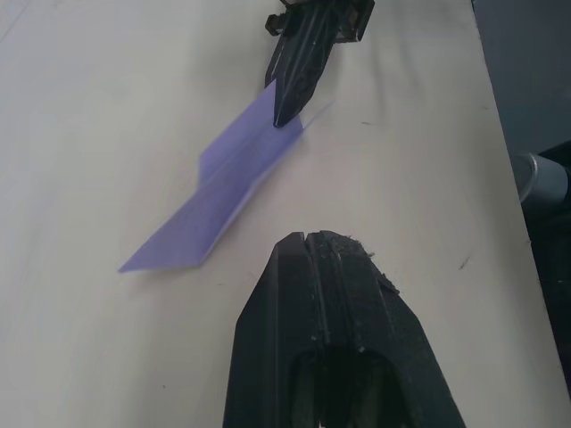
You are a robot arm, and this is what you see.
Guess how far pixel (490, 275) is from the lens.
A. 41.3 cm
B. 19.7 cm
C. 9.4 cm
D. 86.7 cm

B

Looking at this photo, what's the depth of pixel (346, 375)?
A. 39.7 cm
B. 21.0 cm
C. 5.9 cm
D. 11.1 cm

C

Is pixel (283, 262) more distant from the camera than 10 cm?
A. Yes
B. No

B

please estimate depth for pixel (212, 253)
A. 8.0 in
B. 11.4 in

A

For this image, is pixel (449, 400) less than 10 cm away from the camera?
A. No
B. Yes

B

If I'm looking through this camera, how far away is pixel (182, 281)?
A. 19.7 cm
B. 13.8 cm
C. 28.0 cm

A

